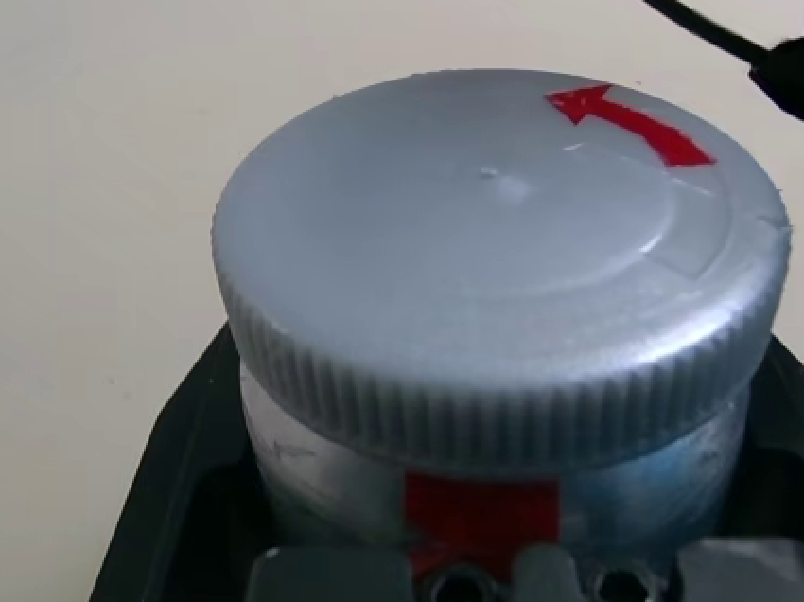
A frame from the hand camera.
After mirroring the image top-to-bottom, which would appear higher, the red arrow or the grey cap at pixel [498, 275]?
the grey cap

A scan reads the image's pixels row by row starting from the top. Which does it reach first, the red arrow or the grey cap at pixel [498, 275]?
the red arrow

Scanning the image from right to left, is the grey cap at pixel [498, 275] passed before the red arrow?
no

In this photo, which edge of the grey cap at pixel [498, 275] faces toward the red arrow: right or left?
right

